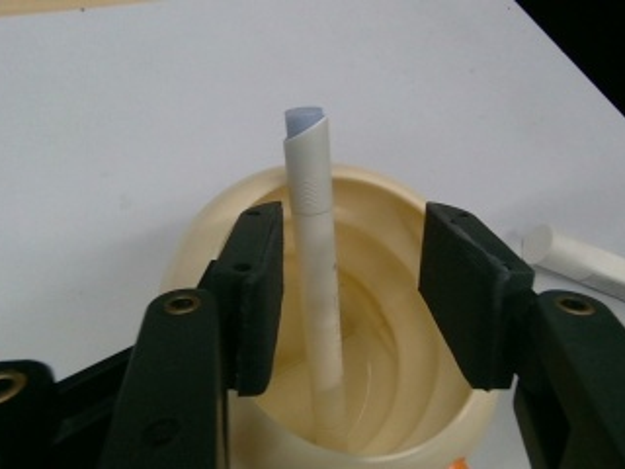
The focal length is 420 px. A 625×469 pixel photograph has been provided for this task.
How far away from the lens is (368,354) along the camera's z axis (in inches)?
7.84

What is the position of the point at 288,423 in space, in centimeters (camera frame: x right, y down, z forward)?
(-1.0, 8.2, 18.3)

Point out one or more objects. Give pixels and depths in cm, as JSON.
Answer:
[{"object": "white pen", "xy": [319, 284], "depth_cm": 11.3}]

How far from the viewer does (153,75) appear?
0.254 metres

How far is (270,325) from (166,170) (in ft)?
0.554

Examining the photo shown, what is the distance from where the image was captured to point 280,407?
0.608 feet

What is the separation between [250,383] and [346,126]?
0.225 meters

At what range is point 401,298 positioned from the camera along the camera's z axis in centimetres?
16.7

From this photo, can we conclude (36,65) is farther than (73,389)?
Yes

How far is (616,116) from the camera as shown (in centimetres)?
36.9

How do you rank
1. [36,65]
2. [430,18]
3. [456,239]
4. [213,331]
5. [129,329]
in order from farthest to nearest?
[430,18]
[36,65]
[129,329]
[456,239]
[213,331]

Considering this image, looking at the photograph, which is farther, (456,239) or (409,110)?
(409,110)

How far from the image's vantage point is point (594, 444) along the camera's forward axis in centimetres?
5.2

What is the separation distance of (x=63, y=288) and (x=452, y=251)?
0.169 metres

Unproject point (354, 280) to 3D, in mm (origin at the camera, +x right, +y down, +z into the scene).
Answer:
(18, 20, 184)

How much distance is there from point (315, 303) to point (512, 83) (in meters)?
0.323

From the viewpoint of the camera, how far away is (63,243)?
0.640 ft

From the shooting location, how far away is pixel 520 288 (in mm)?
77
